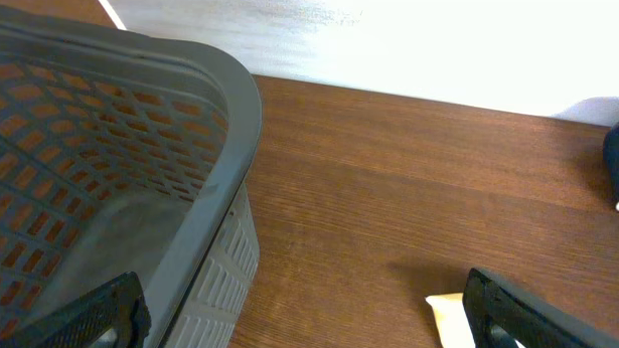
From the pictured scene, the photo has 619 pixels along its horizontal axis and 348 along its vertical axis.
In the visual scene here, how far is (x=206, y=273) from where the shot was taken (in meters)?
0.221

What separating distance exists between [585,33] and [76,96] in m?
0.556

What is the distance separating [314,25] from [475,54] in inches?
9.06

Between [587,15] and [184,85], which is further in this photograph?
[587,15]

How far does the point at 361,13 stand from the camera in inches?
17.45

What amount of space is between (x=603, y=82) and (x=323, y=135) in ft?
1.255

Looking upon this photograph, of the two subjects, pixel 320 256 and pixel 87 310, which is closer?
pixel 87 310

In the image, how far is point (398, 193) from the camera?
46.2cm

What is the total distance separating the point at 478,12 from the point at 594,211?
30.1cm

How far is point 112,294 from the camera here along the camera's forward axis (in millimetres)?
80

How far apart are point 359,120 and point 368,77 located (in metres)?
0.074

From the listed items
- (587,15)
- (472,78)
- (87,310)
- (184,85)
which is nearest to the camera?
(87,310)

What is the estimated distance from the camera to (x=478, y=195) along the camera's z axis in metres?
0.452

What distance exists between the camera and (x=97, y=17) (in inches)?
22.47

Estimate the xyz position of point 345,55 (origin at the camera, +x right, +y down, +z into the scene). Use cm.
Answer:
(5.7, -18.6, 51.3)

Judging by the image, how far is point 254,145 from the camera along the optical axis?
174mm

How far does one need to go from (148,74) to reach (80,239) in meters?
0.305

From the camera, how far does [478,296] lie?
0.292 ft

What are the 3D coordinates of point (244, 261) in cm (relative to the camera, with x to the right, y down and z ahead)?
(-6.6, 8.8, 33.1)

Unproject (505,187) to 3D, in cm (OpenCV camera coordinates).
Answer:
(27.3, 1.9, 45.5)

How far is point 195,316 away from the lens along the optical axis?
225 mm

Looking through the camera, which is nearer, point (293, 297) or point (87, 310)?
point (87, 310)

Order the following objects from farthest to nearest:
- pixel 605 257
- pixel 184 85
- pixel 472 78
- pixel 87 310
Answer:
1. pixel 472 78
2. pixel 605 257
3. pixel 184 85
4. pixel 87 310
